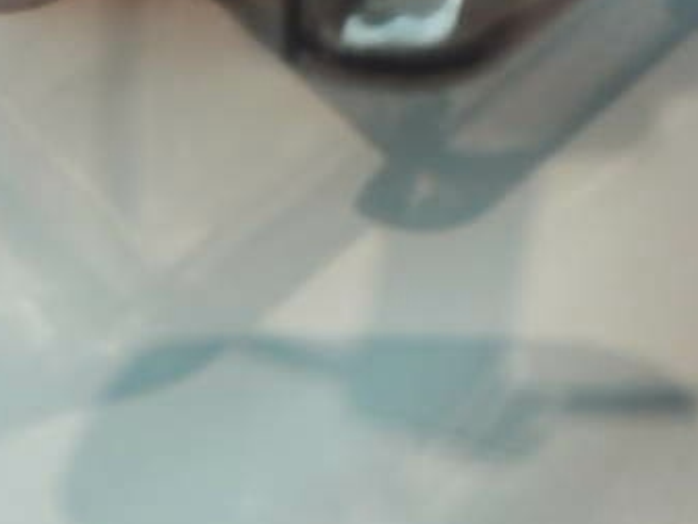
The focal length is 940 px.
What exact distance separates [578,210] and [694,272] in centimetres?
1.9

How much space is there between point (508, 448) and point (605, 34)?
76 mm

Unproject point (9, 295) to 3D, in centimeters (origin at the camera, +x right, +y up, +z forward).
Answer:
(-4.8, -0.5, 13.1)

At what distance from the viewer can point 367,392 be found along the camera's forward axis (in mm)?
129

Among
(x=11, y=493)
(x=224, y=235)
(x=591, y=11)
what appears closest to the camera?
(x=11, y=493)

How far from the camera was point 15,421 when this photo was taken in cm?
12.2

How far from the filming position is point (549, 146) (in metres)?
0.151

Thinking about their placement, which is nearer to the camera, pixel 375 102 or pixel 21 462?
pixel 21 462

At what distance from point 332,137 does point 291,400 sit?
0.044 metres

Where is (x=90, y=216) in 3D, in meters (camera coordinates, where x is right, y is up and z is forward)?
(-0.038, 0.007, 0.138)

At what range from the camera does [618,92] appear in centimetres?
15.7

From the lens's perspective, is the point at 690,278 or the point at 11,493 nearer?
the point at 11,493

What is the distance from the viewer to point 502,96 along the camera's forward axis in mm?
155

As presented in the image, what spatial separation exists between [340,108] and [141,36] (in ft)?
0.113

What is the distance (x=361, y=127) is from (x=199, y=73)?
0.027 meters

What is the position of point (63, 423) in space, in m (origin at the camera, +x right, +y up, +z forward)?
(-0.038, -0.021, 0.123)

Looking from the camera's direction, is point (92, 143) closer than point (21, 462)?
No

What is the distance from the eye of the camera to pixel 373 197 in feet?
0.471

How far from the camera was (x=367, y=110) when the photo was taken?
151 millimetres

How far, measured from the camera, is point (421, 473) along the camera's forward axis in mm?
124

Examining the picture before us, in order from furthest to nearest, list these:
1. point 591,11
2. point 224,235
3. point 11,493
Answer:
point 591,11 → point 224,235 → point 11,493

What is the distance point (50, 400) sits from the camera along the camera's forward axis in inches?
4.89

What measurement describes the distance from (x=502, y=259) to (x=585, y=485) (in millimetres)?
35
